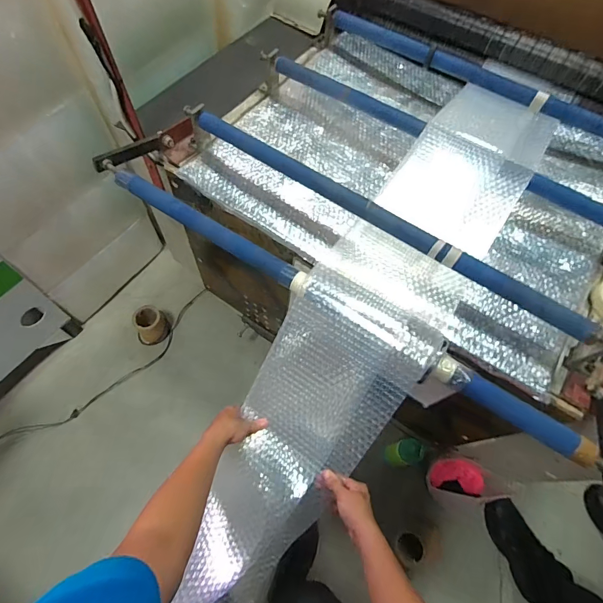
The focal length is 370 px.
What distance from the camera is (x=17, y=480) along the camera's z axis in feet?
3.85

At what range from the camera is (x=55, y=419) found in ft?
4.12

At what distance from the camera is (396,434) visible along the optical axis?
1.18 meters

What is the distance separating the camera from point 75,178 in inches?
41.60

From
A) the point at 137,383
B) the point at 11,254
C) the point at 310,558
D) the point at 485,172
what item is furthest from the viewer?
the point at 137,383

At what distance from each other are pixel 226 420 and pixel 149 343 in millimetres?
897

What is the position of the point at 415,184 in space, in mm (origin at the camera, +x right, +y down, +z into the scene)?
(223, -231, 725)

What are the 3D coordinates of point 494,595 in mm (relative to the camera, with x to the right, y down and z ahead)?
(584, 890, 1155)

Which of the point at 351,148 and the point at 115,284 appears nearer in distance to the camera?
the point at 351,148

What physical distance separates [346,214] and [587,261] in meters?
0.48

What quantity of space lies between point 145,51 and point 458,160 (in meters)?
0.85

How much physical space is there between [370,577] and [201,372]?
1002 mm

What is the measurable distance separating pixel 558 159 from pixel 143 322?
53.56 inches

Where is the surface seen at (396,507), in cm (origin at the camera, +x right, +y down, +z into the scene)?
(29.0, 63.5, 115.8)

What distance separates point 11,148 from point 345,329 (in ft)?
3.00

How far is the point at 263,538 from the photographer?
595 mm

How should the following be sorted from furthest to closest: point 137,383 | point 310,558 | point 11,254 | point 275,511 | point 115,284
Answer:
point 115,284
point 137,383
point 310,558
point 11,254
point 275,511

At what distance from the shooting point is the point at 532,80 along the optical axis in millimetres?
927

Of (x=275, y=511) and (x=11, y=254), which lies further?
(x=11, y=254)

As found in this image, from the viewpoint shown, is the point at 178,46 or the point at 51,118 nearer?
the point at 51,118

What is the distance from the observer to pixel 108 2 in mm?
829

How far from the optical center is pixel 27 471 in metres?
1.19

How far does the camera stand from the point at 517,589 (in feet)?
3.76
